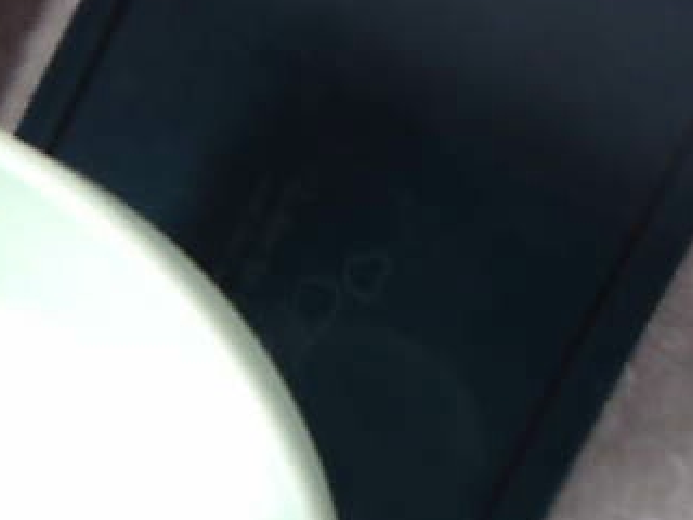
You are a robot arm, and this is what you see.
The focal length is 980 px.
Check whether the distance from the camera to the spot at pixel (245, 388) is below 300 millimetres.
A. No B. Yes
B

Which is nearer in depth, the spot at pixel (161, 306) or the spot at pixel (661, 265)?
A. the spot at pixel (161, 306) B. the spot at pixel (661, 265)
A

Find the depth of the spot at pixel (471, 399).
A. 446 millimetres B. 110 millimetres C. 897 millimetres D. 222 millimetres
D

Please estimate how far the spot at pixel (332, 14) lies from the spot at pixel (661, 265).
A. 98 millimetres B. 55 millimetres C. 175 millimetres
A

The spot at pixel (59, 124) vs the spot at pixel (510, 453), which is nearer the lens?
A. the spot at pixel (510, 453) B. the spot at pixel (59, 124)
A

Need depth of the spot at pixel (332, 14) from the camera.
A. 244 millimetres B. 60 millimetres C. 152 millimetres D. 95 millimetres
A

